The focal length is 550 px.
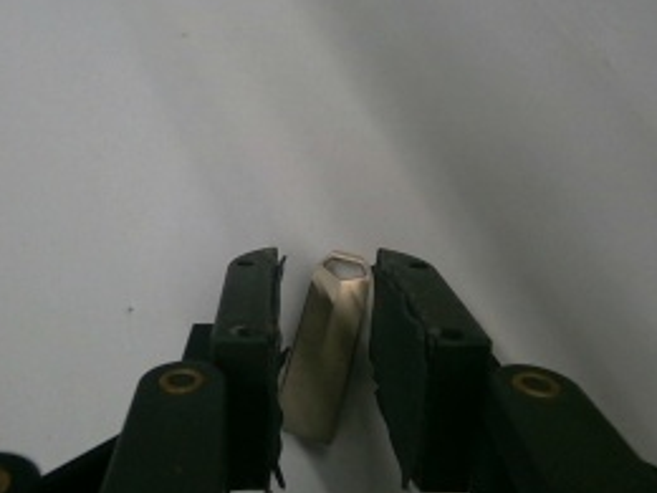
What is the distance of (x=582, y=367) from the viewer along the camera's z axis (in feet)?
0.38

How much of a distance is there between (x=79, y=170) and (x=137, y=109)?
0.069 ft

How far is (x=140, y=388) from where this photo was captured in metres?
0.06

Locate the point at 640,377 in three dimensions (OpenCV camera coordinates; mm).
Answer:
(62, 26, 116)

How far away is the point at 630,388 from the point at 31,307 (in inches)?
4.99

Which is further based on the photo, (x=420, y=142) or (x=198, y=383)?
(x=420, y=142)

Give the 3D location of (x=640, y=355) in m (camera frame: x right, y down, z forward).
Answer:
(0.063, 0.022, 0.118)

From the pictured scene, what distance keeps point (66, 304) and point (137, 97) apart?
5.5cm

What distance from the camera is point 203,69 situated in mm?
138

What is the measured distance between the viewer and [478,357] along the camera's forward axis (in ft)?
0.23

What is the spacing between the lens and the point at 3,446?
10.6cm

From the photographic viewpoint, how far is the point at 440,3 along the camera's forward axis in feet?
0.48

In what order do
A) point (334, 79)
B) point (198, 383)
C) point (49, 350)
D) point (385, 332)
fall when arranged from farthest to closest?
1. point (334, 79)
2. point (49, 350)
3. point (385, 332)
4. point (198, 383)

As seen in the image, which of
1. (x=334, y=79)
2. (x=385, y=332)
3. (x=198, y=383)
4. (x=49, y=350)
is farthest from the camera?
(x=334, y=79)

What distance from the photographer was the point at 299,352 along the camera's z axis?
11.2 cm

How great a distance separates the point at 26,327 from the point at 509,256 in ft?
0.35

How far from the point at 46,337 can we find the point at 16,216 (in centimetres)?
3.1

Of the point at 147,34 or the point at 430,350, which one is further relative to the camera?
the point at 147,34

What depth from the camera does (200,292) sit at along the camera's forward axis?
4.67 inches

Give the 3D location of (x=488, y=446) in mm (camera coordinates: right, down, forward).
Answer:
(19, 24, 69)

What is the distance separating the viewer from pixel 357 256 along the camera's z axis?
0.12 meters

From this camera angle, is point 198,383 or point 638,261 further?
point 638,261
